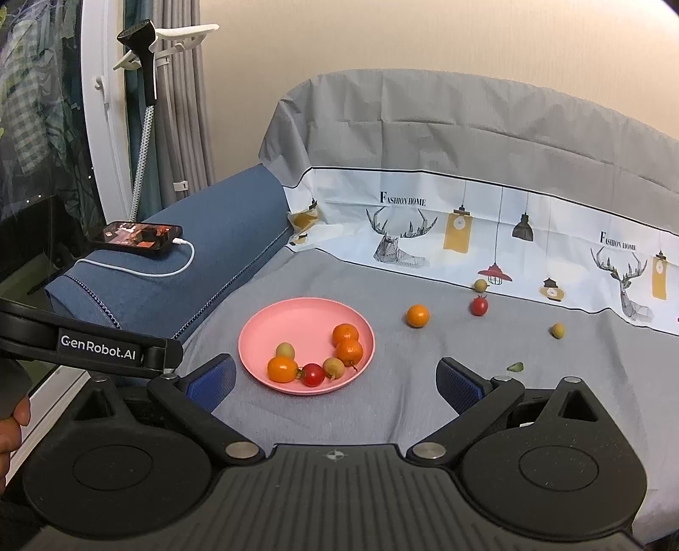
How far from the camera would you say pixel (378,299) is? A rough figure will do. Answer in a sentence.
Pixel (378,299) sits 0.59 m from the camera.
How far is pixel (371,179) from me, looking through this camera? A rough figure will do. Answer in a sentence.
Pixel (371,179) lies at roughly 0.77 m from the camera.
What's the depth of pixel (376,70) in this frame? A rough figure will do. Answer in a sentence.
The camera is separated from pixel (376,70) by 0.68 m.
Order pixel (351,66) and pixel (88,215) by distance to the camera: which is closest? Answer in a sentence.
Of pixel (351,66) and pixel (88,215), the one in front from the camera's view is pixel (351,66).
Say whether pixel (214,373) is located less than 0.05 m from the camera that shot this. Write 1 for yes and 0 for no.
0
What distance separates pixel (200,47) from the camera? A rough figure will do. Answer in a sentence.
The camera sees pixel (200,47) at a depth of 0.86 m.
